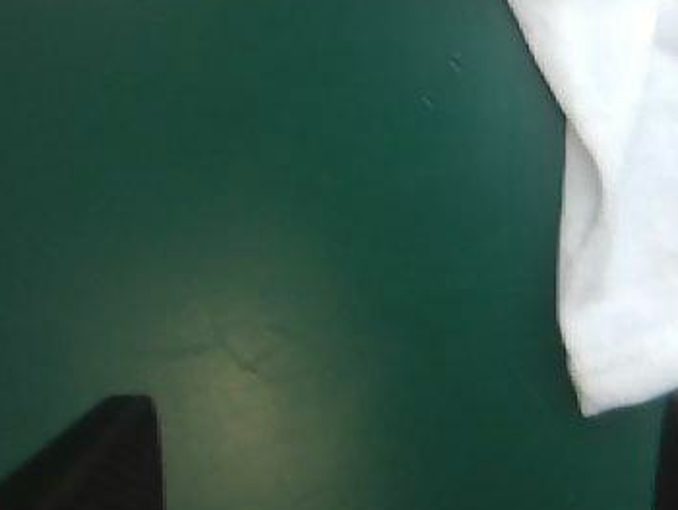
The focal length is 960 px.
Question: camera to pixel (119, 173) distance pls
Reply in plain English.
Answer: About 311 mm from the camera.

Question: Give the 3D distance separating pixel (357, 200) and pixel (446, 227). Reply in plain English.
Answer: Around 29 mm, point to point.

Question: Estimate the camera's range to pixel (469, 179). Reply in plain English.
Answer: That's 280 mm.

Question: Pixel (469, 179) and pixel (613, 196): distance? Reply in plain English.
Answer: It's about 42 mm.

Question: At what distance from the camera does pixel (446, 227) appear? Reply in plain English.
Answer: Approximately 283 mm.

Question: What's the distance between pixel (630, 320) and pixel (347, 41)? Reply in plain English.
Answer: About 118 mm apart.

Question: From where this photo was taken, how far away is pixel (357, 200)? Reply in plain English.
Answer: Estimated at 290 mm.

